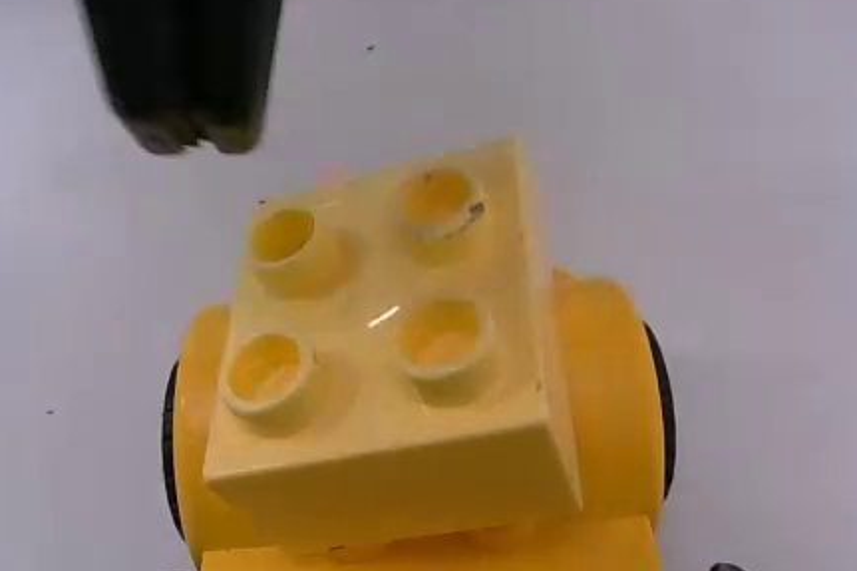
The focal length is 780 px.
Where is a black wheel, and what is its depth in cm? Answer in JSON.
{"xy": [657, 359], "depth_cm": 9.5}
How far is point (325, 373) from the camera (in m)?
0.07
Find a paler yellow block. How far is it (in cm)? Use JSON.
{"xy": [392, 404], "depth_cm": 7.1}
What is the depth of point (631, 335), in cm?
9.1
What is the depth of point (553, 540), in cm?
8.8
